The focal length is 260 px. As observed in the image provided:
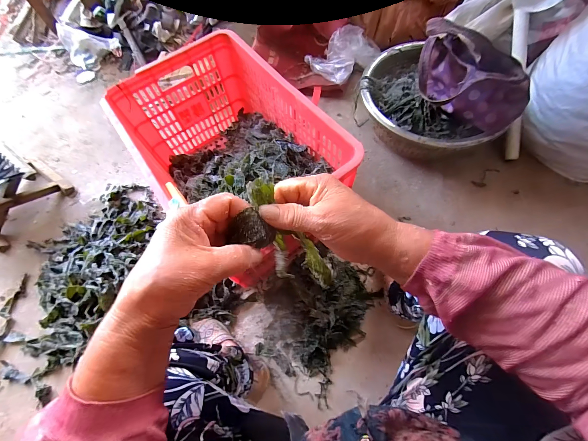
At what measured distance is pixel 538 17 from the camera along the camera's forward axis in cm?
74.2

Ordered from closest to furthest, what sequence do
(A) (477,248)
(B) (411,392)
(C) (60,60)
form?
(A) (477,248) → (B) (411,392) → (C) (60,60)

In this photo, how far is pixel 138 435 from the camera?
0.17 meters

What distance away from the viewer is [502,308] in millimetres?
186

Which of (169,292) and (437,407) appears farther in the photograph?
(437,407)

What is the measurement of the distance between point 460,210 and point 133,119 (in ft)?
3.05

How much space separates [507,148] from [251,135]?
2.602ft

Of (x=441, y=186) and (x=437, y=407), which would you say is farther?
(x=441, y=186)

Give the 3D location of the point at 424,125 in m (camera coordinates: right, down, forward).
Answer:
(0.367, -0.269, 0.733)

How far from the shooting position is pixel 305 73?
1.02 meters

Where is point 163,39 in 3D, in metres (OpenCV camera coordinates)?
(-0.581, -0.802, 1.152)

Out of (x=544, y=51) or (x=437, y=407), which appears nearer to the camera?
(x=437, y=407)

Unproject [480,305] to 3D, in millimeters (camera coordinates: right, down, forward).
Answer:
(137, 62, 190)

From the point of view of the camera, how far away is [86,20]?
123.7cm

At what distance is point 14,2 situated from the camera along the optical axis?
1387mm

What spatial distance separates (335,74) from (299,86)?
13.5 cm

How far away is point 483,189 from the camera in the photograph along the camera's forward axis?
765 millimetres

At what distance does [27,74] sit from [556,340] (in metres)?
1.77

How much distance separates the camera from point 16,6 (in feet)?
4.47

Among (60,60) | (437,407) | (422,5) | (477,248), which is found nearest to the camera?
(477,248)

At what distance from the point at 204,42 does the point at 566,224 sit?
3.525ft

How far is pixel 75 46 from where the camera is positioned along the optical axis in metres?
1.13

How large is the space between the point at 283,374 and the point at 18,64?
5.526 ft
